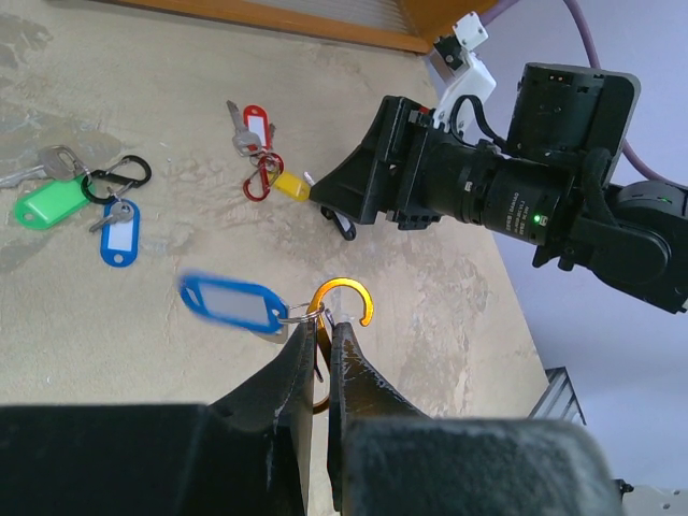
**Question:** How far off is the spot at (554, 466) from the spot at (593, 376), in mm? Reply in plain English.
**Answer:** The segment joining the spot at (593, 376) and the spot at (554, 466) has a length of 739 mm.

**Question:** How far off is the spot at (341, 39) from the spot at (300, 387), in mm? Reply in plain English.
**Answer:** The segment joining the spot at (300, 387) and the spot at (341, 39) has a length of 494 mm.

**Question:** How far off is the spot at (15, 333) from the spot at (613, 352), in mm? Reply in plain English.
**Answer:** The segment joining the spot at (613, 352) and the spot at (15, 333) has a length of 706 mm.

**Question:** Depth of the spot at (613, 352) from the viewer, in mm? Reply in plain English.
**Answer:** Measured from the camera, the spot at (613, 352) is 619 mm away.

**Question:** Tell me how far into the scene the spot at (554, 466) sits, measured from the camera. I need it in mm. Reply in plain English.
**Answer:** The camera sees the spot at (554, 466) at a depth of 30 mm.

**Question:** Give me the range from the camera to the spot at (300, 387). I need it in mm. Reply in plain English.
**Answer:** The spot at (300, 387) appears at a camera distance of 87 mm.

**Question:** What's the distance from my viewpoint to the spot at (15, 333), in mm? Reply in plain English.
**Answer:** Looking through the camera, the spot at (15, 333) is about 233 mm away.

